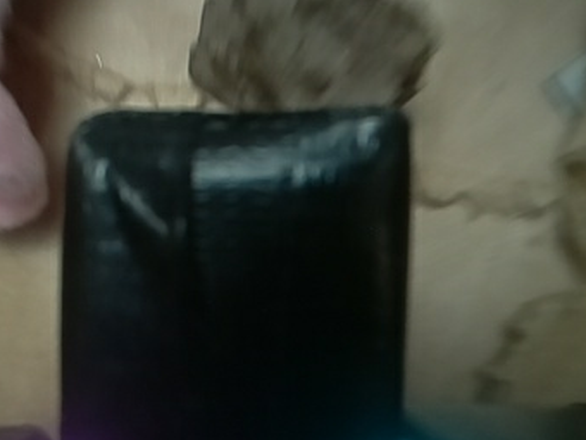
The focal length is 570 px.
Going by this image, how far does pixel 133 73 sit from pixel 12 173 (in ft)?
0.114

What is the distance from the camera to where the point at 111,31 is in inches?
3.95

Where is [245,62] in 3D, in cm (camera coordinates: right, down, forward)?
(-0.7, -2.3, 8.3)

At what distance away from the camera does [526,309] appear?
10.4cm

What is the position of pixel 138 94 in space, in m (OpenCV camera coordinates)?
(-0.027, -0.023, 0.101)

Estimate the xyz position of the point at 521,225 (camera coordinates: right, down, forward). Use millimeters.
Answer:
(39, 1, 104)

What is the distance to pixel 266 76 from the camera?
0.078 meters

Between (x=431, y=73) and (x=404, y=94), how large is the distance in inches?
1.07

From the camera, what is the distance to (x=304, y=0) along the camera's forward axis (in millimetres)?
71

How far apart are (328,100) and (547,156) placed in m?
0.048

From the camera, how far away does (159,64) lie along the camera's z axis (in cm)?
10.1

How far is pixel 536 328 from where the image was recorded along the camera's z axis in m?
0.103

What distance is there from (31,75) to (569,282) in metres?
0.102

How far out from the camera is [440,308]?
0.104 metres

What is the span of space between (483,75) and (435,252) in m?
0.031

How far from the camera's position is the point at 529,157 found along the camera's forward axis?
0.341 ft

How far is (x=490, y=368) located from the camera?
0.104m
